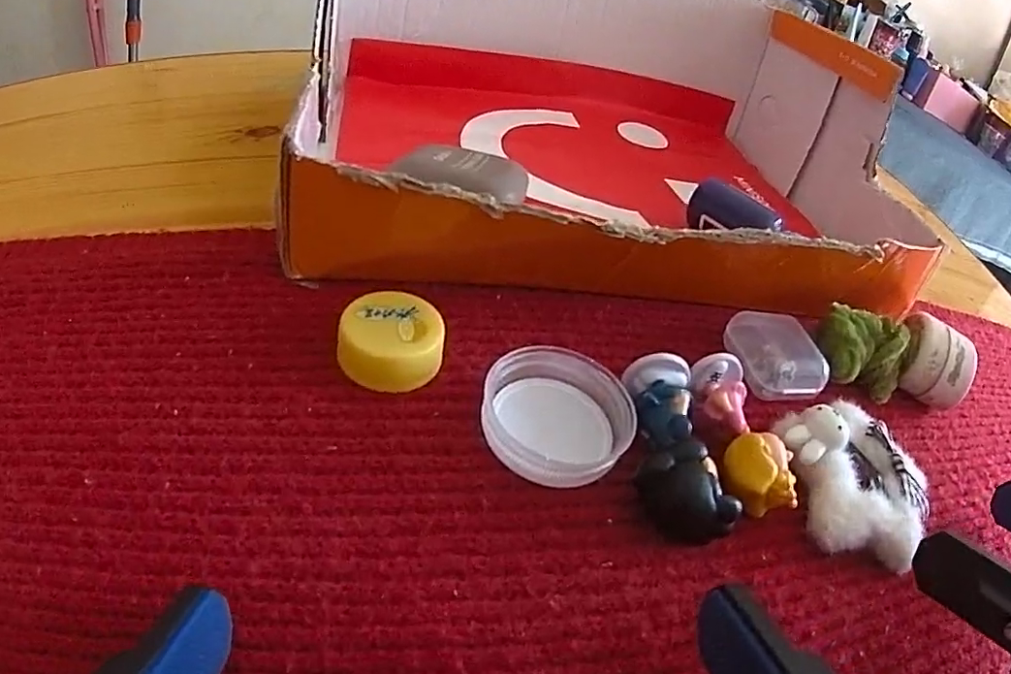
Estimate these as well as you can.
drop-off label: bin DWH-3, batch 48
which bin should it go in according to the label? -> bin DWH-3
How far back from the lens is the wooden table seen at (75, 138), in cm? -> Its depth is about 25.3 cm.
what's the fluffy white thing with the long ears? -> it's a small fuzzy toy animal that looks like a bunny.
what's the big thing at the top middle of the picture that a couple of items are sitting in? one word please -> box
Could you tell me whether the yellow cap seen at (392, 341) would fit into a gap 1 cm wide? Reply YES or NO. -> NO
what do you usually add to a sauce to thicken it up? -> cornstarch or flour
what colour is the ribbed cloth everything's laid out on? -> the cloth is a deep red.
